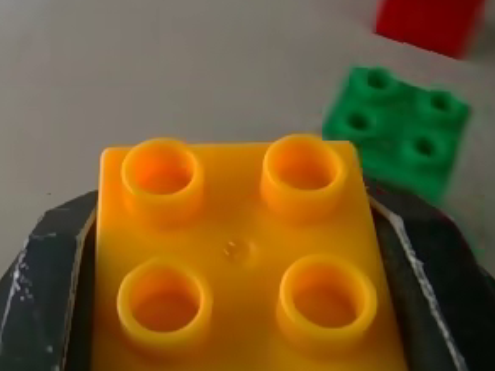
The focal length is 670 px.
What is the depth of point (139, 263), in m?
0.077
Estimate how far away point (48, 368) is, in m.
0.061
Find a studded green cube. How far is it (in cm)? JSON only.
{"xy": [406, 129], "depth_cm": 16.6}
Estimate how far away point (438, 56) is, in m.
0.226
